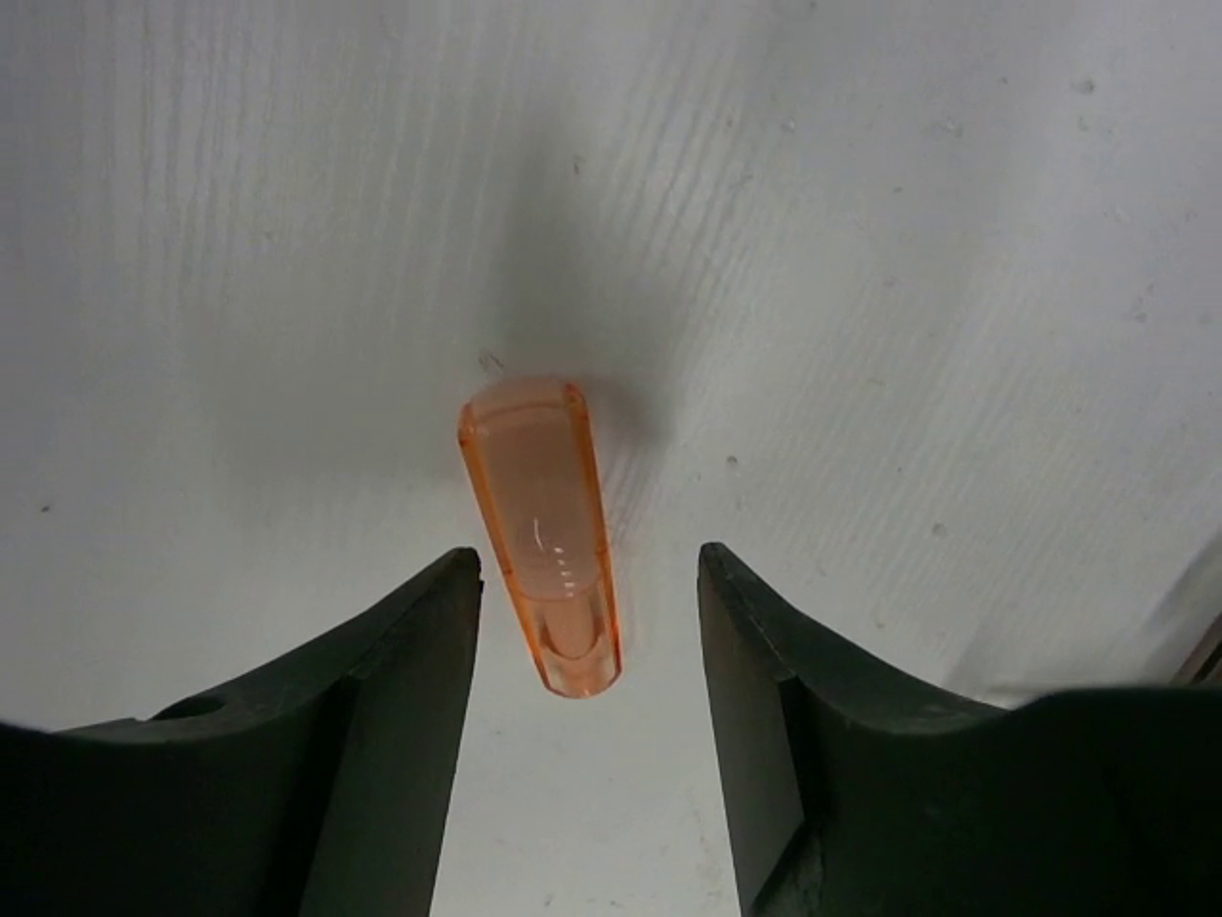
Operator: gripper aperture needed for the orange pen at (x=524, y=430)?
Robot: 24mm
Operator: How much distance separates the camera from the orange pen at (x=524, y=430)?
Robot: 151mm
